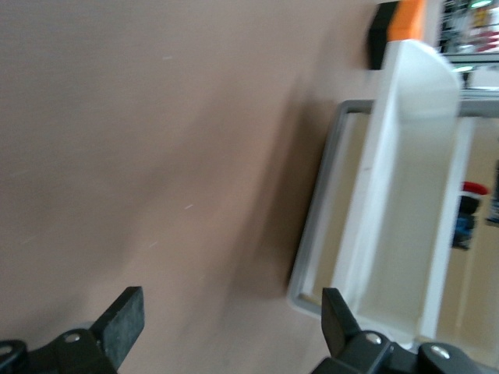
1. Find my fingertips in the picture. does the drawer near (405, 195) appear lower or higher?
Higher.
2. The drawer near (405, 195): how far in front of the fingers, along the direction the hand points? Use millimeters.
207 mm.
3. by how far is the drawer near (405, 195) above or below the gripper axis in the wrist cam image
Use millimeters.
37 mm up.
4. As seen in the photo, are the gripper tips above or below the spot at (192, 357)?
Above.
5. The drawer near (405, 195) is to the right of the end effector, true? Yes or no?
Yes.
